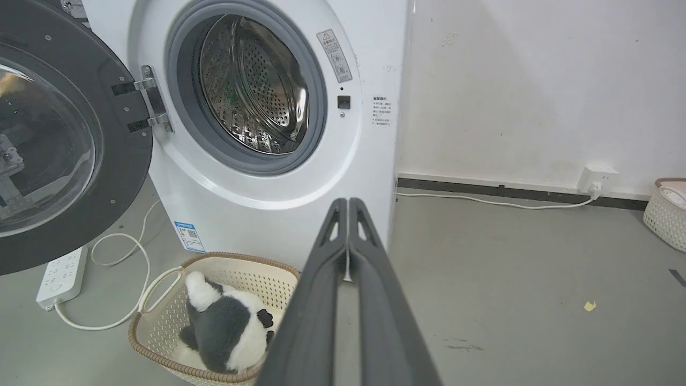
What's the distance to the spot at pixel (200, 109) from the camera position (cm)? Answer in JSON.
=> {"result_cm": 59.8}
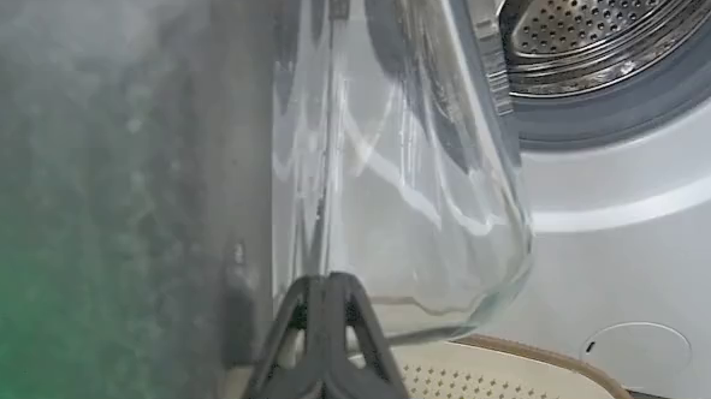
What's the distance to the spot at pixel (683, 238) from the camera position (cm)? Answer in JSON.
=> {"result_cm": 55.2}
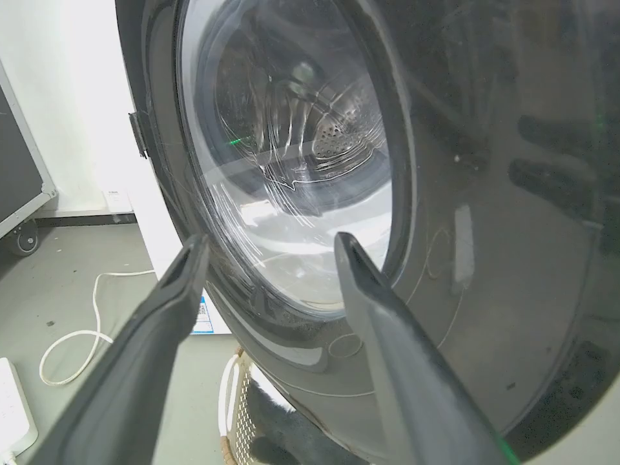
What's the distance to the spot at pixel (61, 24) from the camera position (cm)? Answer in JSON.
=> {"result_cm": 79.8}
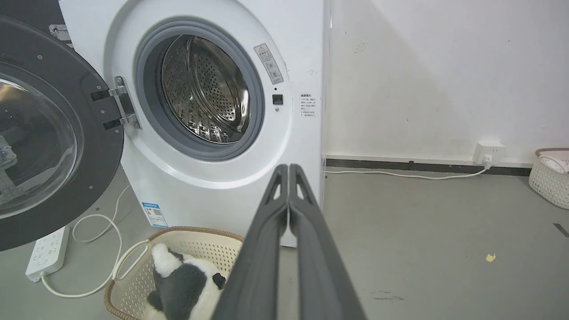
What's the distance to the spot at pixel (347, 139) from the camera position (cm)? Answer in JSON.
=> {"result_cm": 103.3}
